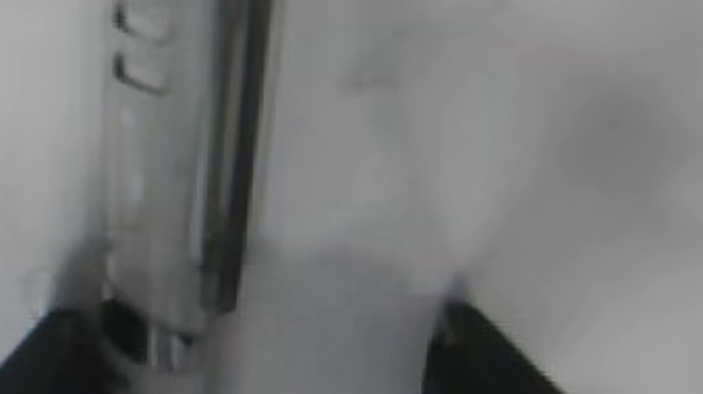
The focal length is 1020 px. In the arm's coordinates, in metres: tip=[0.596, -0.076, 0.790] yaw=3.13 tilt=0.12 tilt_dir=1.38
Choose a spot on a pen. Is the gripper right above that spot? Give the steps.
Pen: at (171, 272)
Going straight down, the gripper lands at: (252, 340)
Gap right in the picture ≈ -0.009 m
Gap up in the picture ≈ 0.017 m
Picture right, in the arm's axes = (cos(yaw), sin(yaw)) = (cos(3.13), sin(3.13)) = (-1.000, 0.012)
Picture up, in the arm's axes = (-sin(yaw), cos(yaw)) = (-0.012, -1.000)
Move = gap right · picture right + gap up · picture up = -0.009 · (-1.000, 0.012) + 0.017 · (-0.012, -1.000) = (0.009, -0.017) m
Target = tip + move = (0.596, -0.076) + (0.009, -0.017) = (0.605, -0.093) m
Length of the move = √(0.009² + (-0.017)²) = 0.019 m
Lined up (within 0.02 m)? 0.019 < 0.02, so yes
